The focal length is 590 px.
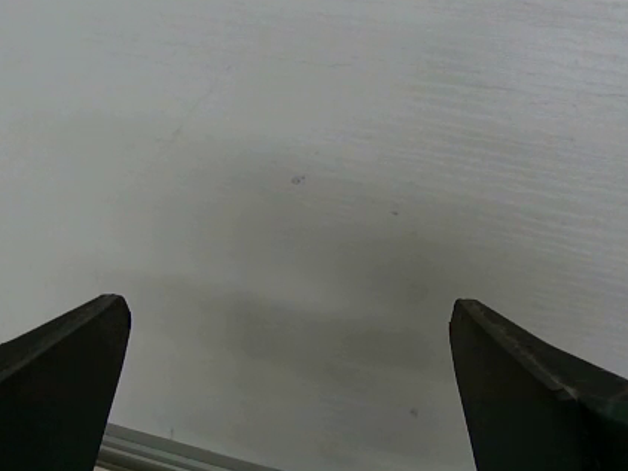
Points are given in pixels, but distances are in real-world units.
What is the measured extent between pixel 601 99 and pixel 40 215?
0.741ft

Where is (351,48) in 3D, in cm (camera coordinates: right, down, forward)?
(1.3, -6.5, 20.3)

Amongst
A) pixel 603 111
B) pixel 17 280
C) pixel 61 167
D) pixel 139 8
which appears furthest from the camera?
pixel 17 280

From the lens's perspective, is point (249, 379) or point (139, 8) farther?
point (249, 379)

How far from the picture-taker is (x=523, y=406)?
100mm

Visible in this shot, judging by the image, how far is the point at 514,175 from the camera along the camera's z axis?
0.20 m

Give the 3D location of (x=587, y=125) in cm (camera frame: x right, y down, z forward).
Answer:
(8.9, -3.6, 19.1)

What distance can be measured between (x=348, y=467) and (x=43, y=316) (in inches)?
6.16

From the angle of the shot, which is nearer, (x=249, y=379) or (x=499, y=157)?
(x=499, y=157)

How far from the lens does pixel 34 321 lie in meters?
0.27

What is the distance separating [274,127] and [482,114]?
0.07 metres

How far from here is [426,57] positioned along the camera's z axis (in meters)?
0.20

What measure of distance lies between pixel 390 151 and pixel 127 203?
11.1cm

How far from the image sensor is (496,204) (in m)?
0.21

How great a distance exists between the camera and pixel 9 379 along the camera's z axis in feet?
0.30

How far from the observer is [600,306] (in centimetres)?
20.7

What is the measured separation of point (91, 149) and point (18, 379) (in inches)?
6.40

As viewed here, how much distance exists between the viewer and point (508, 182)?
203mm

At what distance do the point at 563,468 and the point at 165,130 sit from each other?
188 mm

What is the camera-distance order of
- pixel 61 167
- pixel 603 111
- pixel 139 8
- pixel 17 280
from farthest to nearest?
pixel 17 280 → pixel 61 167 → pixel 139 8 → pixel 603 111

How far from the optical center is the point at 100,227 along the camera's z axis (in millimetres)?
249

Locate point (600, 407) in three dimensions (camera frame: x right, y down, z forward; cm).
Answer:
(3.9, 2.3, 7.9)

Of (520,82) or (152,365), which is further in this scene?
(152,365)
